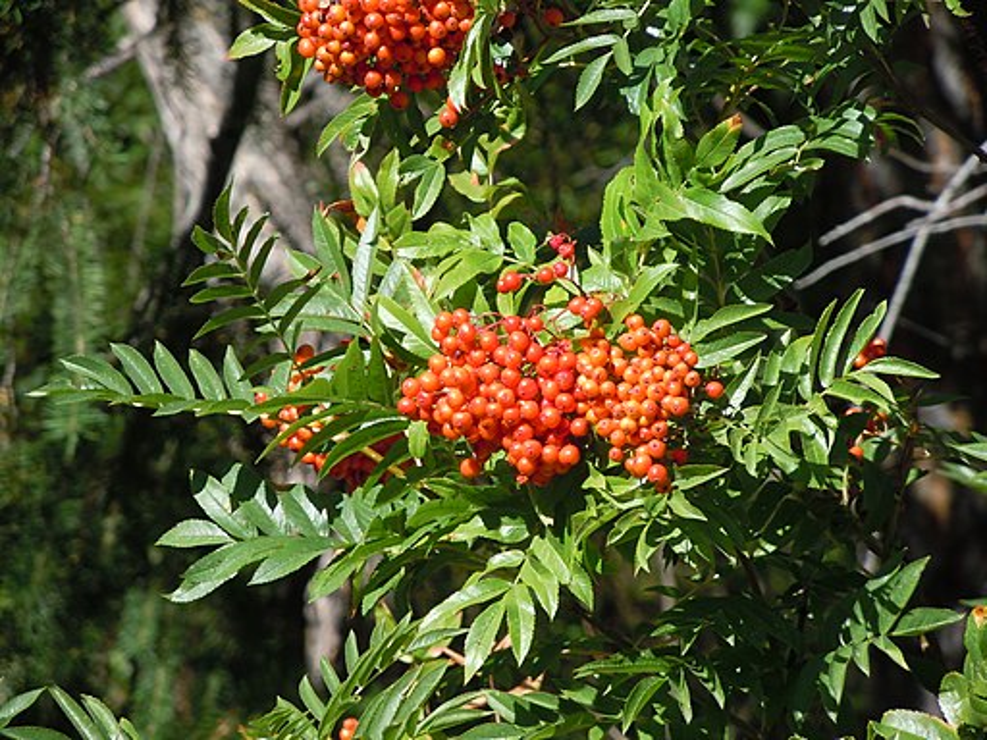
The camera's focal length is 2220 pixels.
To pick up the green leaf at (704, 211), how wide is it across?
It's about 1.4 centimetres across.
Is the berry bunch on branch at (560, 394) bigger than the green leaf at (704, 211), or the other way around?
The berry bunch on branch, at its longest.
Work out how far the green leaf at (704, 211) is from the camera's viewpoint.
Depth: 93.6 centimetres.
